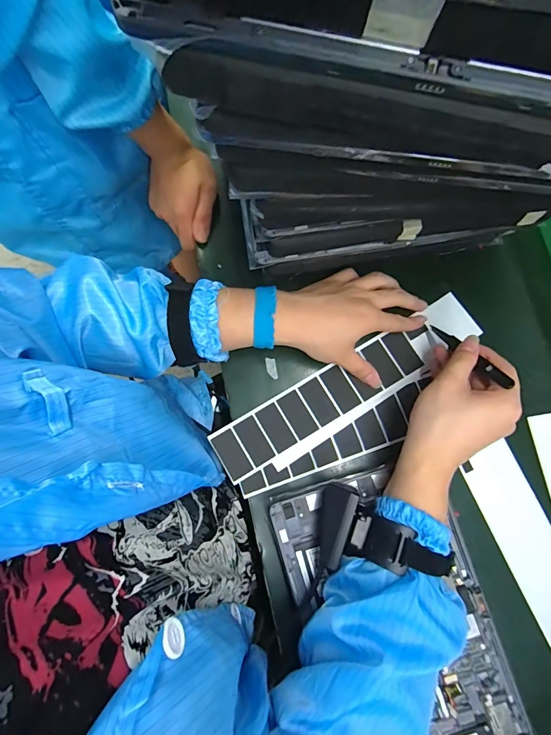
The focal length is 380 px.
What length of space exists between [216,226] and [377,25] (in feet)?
1.01

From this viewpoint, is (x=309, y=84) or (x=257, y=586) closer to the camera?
(x=309, y=84)

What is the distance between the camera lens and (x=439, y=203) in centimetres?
26.8

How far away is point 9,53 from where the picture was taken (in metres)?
0.25

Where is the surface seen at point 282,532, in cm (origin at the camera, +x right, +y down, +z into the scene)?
(0.7, 16.1, 36.6)

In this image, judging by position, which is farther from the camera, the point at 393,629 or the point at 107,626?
the point at 393,629

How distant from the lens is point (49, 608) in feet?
0.57

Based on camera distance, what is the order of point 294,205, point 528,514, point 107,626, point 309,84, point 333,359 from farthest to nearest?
point 528,514 → point 333,359 → point 294,205 → point 107,626 → point 309,84

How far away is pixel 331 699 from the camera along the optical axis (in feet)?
0.85

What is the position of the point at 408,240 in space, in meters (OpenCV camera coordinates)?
(0.115, -0.110, 0.326)

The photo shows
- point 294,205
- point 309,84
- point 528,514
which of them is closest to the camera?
point 309,84

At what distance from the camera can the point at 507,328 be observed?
1.411 feet

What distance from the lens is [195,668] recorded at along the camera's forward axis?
21.1cm

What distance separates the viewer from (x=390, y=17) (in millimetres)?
142

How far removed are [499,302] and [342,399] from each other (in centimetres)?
21.7

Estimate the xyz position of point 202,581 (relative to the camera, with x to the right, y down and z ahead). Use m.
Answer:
(-0.054, 0.157, 0.276)

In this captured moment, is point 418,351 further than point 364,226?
Yes

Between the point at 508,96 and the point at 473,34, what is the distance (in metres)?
0.03

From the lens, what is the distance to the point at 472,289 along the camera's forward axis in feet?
1.43

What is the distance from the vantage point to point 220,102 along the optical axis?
0.17 m

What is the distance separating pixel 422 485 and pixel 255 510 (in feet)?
0.56

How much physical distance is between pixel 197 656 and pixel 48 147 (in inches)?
17.72

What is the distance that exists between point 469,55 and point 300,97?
6.8 centimetres
